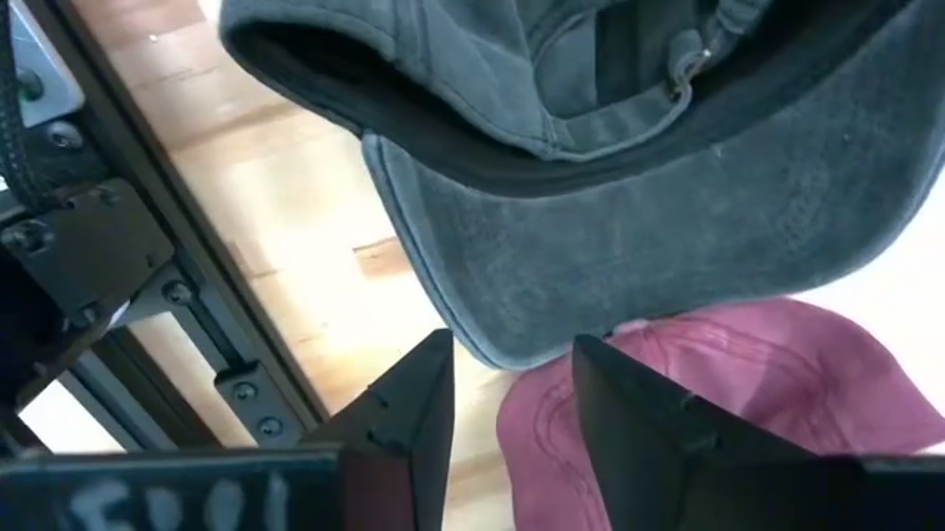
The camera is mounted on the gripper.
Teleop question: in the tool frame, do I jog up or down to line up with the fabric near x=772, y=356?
Down
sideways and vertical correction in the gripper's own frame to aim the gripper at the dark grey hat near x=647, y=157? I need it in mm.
Right by 50 mm and up by 35 mm
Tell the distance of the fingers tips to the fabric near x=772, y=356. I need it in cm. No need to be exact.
About 16 cm
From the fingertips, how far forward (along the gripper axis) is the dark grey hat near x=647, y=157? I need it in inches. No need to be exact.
About 3 in
